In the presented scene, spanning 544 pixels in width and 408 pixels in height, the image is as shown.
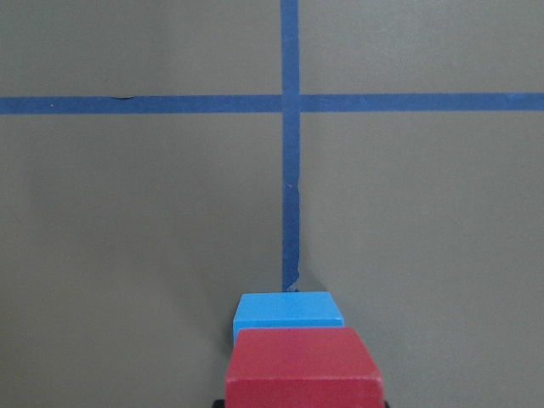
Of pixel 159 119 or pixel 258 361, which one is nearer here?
pixel 258 361

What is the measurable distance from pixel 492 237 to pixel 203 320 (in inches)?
6.78

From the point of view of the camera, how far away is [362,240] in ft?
0.742

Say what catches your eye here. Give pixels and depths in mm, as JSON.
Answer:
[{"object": "blue block", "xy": [287, 308], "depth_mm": 194}, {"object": "red block", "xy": [303, 367], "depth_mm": 132}]

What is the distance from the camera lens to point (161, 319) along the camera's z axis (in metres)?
0.229

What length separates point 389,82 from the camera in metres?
0.223

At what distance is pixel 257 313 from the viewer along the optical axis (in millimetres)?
188

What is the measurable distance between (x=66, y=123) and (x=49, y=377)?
0.489ft

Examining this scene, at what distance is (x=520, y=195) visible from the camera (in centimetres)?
22.4

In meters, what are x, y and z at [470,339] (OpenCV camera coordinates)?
(0.114, 0.077, 0.226)

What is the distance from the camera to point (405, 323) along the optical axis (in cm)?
22.7

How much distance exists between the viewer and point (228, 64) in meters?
0.224

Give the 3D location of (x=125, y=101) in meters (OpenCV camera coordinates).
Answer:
(-0.084, -0.060, 0.226)

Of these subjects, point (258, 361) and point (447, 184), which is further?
point (447, 184)

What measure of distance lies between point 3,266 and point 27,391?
7.5cm

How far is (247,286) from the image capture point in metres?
0.228

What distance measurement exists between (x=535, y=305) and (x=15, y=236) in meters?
0.303
